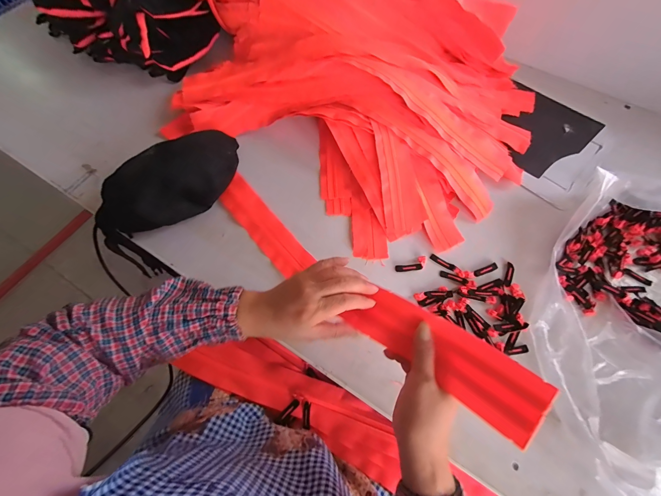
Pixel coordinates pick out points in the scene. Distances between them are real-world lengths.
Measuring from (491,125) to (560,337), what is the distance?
1.383 feet

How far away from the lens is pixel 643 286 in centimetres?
49.4

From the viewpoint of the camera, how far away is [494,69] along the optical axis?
0.69 meters

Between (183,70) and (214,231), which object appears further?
(183,70)

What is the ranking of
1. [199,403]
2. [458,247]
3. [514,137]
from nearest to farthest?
[199,403] → [458,247] → [514,137]

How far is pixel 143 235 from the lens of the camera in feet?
1.70

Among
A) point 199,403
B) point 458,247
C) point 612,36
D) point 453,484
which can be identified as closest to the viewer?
point 453,484

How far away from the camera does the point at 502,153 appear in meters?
0.57

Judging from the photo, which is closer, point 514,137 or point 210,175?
point 210,175

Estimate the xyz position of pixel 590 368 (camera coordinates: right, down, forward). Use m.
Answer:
(0.392, 0.181, 0.425)

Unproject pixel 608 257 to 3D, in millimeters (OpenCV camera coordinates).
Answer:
(501, 17, 508)

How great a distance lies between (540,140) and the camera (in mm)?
617

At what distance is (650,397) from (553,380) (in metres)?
0.14

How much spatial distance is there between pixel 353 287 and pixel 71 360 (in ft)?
0.93

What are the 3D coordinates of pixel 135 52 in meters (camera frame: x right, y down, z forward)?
(-0.433, -0.436, 0.630)

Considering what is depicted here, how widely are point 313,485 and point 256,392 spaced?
0.569 feet

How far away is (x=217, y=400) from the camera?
44.5 cm

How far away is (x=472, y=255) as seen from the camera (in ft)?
1.68

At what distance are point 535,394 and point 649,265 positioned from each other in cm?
48.1

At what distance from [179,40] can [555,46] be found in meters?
0.95

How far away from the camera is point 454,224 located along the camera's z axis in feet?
1.75

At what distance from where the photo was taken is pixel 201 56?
0.69 meters

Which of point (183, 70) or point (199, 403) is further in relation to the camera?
point (183, 70)
